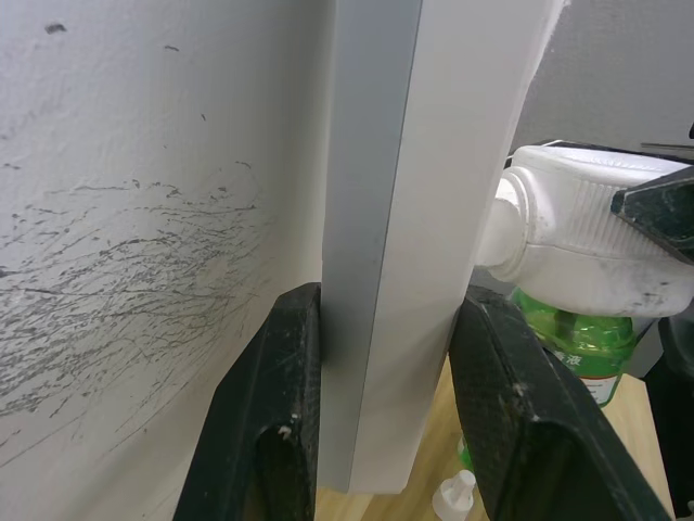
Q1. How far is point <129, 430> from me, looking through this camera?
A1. 10.0cm.

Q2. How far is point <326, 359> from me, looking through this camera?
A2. 8.9cm.

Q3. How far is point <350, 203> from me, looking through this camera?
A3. 7.2cm.

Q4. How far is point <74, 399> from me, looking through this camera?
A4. 8.3cm.

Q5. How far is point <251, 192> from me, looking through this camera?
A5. 10.9cm.

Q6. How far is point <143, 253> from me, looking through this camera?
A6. 8.5cm.

